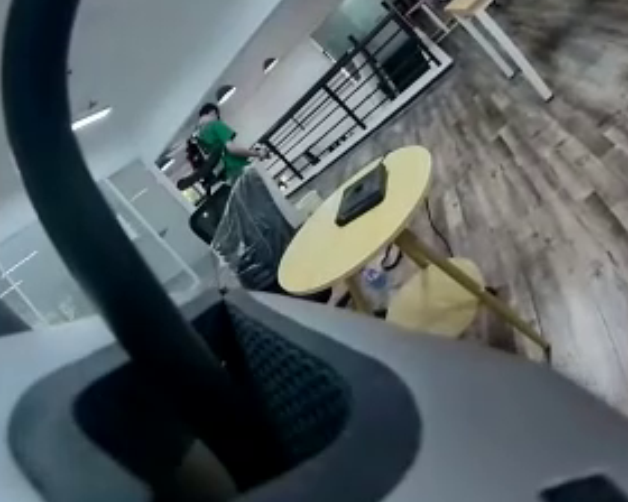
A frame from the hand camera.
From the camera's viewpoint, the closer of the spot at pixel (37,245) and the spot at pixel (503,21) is the spot at pixel (503,21).
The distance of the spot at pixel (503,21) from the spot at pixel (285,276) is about 4.03 m.
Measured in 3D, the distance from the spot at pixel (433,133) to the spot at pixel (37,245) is 4.91 m.
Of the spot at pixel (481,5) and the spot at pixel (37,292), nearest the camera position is the spot at pixel (481,5).
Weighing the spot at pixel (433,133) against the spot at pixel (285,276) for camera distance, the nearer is the spot at pixel (285,276).
